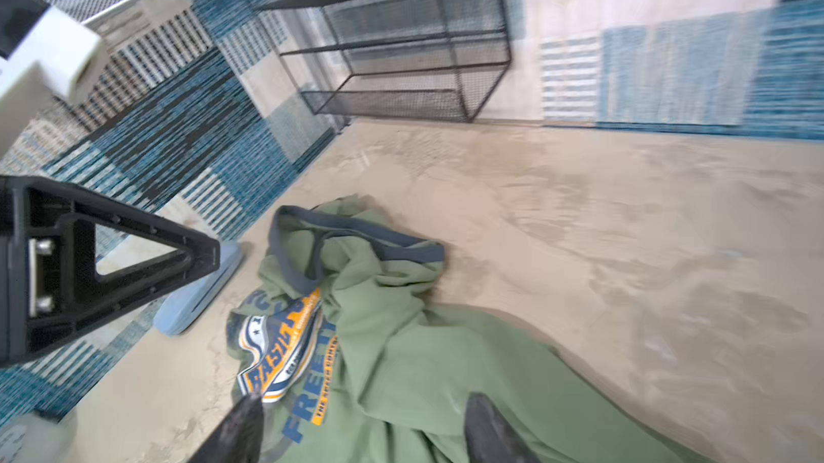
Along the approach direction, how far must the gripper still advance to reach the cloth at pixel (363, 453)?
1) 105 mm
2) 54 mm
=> 1
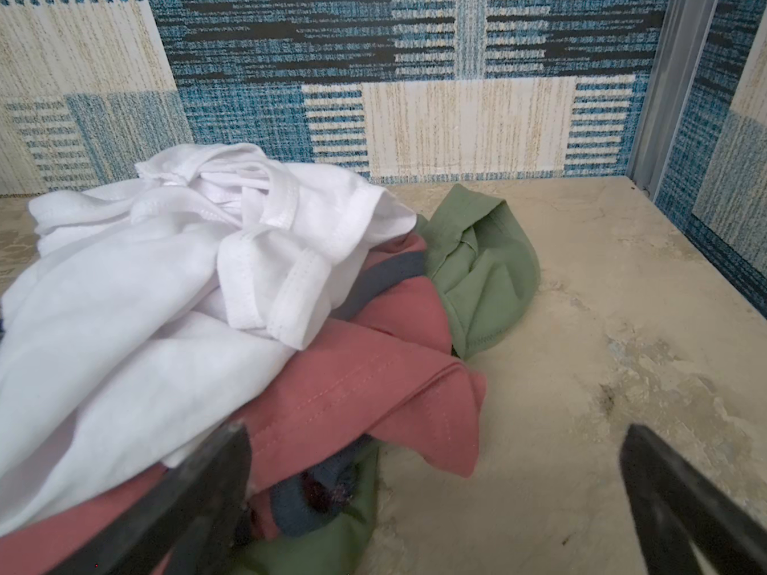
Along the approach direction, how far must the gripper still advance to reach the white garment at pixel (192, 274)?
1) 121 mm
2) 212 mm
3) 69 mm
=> 3
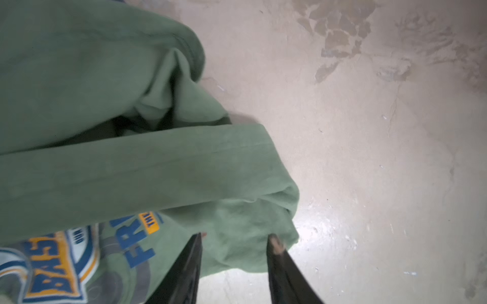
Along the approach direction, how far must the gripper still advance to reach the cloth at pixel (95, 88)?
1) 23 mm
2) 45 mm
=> 2
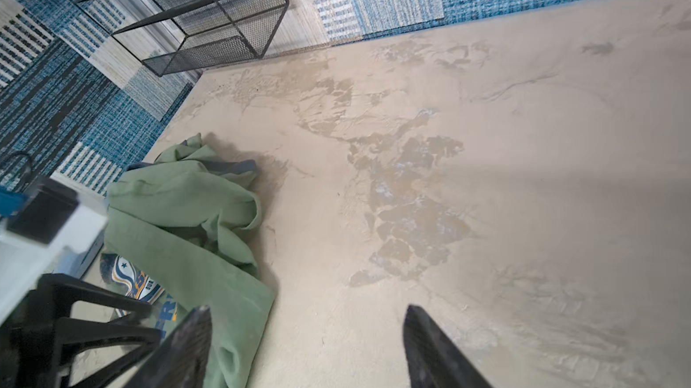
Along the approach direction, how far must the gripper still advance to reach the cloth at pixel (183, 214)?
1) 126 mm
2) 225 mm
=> 2
